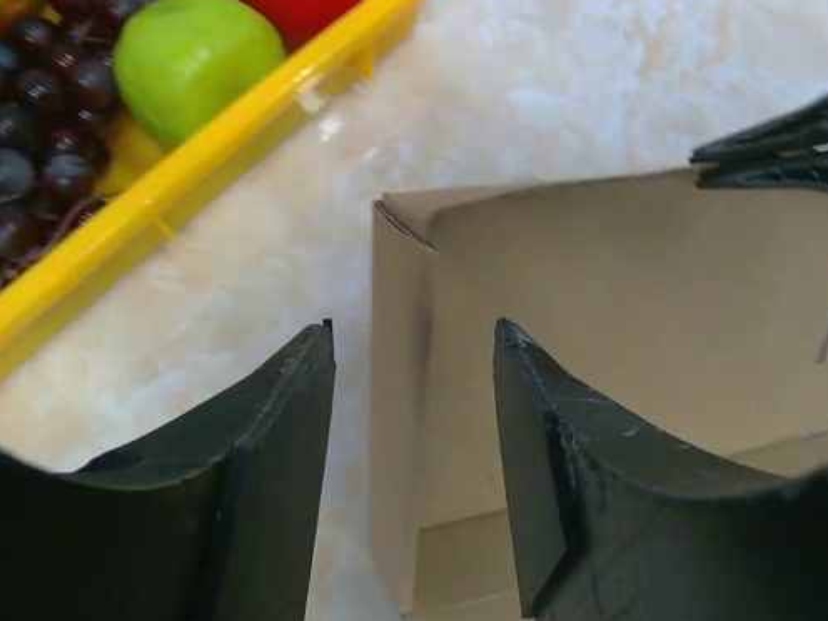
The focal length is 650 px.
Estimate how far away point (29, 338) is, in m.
0.269
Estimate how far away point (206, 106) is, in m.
0.268
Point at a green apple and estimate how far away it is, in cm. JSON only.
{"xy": [192, 52], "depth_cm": 26.3}
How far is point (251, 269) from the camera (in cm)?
30.5
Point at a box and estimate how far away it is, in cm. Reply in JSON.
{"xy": [757, 321], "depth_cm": 24.6}
